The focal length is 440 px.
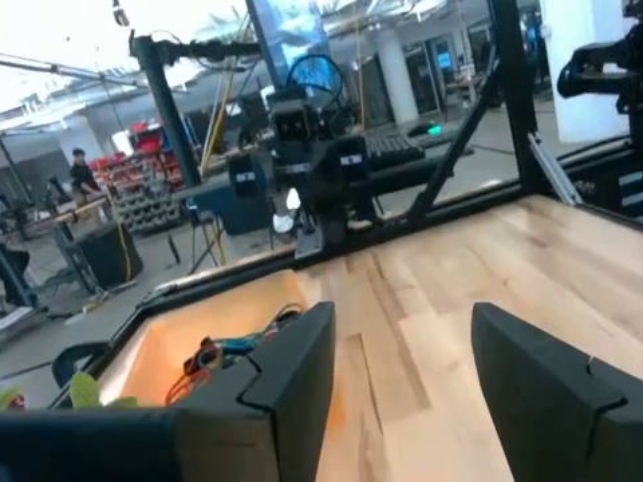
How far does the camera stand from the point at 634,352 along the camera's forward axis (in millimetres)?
260

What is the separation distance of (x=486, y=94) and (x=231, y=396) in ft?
2.07

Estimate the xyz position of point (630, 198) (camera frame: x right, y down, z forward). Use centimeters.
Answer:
(49.9, -6.9, 65.1)

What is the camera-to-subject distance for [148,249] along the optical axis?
3890mm

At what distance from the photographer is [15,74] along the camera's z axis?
12.063ft

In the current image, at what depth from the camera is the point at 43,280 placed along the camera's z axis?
3.74 metres

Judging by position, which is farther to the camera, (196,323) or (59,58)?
(59,58)

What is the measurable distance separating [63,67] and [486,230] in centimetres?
420.5

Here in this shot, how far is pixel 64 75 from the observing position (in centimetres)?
373.8

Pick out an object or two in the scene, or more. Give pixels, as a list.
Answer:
- bin (146,368)

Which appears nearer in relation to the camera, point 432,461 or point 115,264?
point 432,461

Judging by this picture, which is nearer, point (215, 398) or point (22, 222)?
point (215, 398)

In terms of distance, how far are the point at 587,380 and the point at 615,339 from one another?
269 mm

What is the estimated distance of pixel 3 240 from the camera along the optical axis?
3520 mm

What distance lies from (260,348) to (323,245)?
1.648ft

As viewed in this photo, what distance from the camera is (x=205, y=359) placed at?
41.8cm

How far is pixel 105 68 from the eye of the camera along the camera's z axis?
3.79 m

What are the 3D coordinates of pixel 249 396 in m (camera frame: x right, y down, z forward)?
(-0.010, 0.022, 0.062)
